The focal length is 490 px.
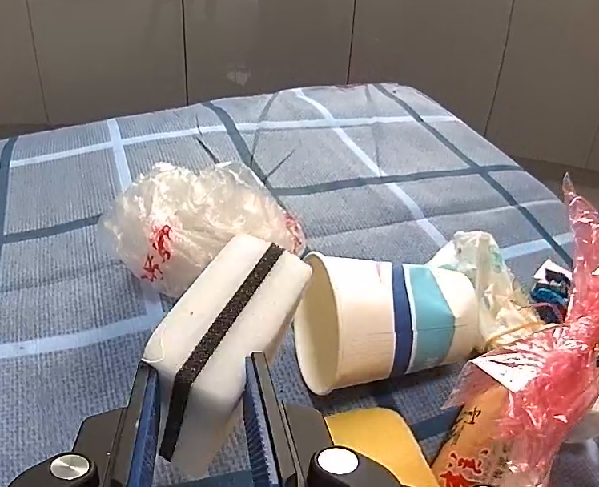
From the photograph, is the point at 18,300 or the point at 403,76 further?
the point at 403,76

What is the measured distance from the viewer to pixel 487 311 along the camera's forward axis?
27.1 centimetres

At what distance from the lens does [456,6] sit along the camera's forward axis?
111.2 cm

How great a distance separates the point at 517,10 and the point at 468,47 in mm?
179

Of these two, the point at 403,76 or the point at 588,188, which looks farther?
the point at 588,188

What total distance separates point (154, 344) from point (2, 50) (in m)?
1.40

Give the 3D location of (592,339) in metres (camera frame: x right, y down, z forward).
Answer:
(0.100, 0.031, 0.144)

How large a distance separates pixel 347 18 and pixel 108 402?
3.726 feet

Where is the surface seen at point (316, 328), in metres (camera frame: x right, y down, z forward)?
(0.009, 0.041, 0.242)

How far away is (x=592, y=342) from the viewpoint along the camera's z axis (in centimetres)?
14.3

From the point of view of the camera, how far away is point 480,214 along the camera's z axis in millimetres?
392

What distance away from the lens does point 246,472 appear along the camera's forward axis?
208 millimetres

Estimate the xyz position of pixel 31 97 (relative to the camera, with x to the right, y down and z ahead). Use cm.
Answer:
(-75.7, -43.3, 123.6)

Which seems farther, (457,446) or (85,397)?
(85,397)

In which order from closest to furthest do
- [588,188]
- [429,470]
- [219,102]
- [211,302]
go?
[211,302], [429,470], [219,102], [588,188]

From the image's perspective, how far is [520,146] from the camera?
1370 mm

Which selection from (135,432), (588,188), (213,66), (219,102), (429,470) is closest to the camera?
(135,432)

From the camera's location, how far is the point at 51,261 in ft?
0.98

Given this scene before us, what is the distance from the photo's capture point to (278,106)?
0.49 meters

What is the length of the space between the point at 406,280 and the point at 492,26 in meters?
1.17

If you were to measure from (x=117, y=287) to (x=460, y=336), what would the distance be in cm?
20.1

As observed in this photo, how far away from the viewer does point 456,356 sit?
25.8 cm

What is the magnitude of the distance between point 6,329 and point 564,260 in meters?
0.41
